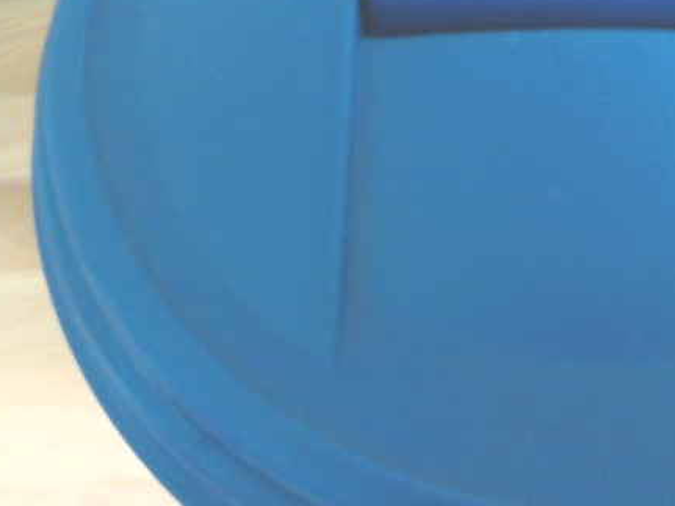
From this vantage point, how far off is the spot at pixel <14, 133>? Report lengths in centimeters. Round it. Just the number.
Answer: 49
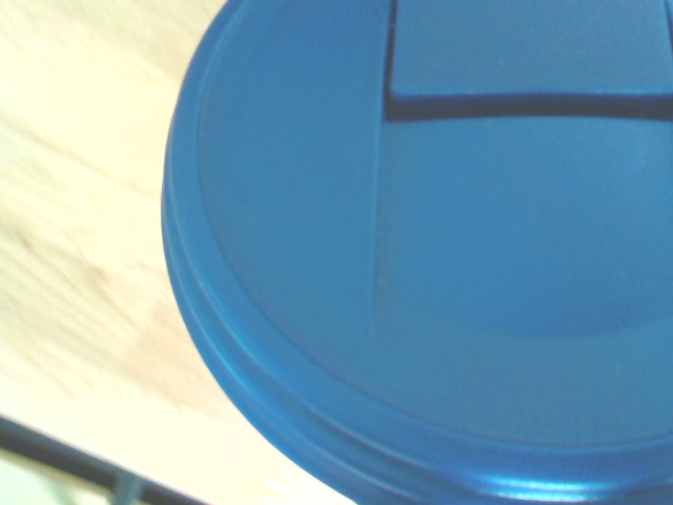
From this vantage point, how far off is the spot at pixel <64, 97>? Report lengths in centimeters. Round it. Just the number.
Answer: 31
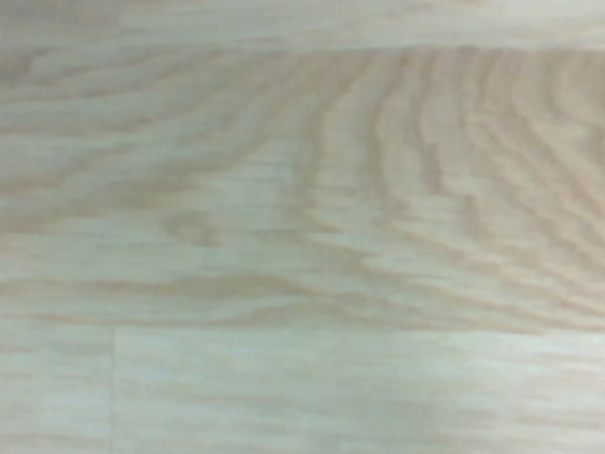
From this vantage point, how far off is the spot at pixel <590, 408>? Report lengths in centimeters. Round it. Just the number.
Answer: 20
